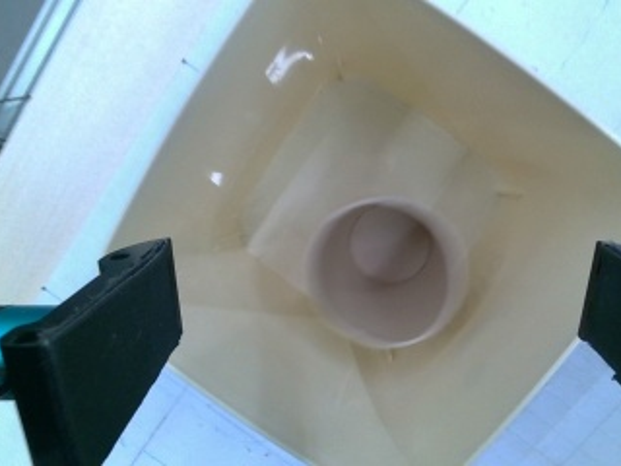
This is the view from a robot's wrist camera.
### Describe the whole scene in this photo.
A camera looks down into a cream-coloured, square-cornered bin with a round, pinkish cup standing inside it. Black gripper fingers show at the left and right edges. Pale surfaces surround the bin, and light glints off its inner wall.

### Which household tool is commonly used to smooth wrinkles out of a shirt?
An iron

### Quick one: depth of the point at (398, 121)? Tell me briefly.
Estimated at 10.6 inches.

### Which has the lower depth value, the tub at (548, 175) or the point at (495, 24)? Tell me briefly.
That's the tub at (548, 175).

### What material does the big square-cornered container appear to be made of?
Smooth, shiny plastic

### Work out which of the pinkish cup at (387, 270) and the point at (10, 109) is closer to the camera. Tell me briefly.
Looks like the pinkish cup at (387, 270).

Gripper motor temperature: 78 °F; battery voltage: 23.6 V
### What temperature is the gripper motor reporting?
78 °F

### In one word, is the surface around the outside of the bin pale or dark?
Pale

